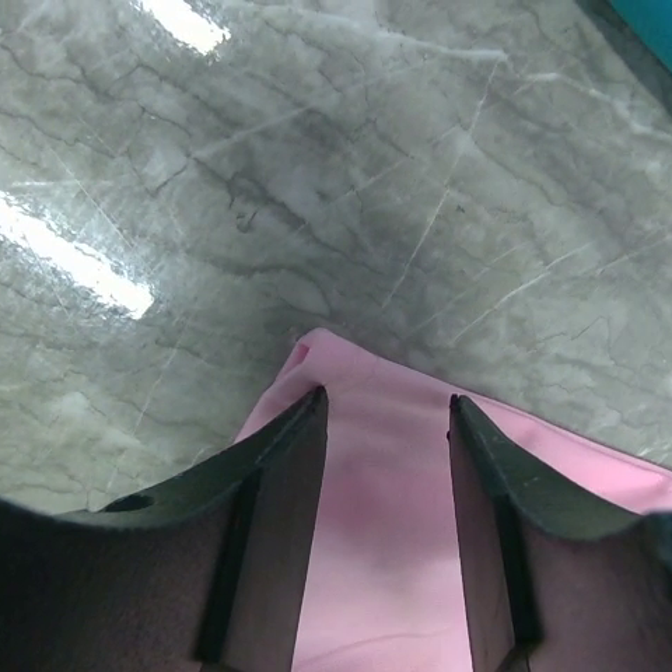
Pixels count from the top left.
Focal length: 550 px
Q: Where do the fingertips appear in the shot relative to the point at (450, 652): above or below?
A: In the shot, the fingertips are above the point at (450, 652).
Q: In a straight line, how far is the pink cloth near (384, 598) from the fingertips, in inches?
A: Looks like 3.3 in.
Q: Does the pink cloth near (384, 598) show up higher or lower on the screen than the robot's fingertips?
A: The pink cloth near (384, 598) is lower in the photo.
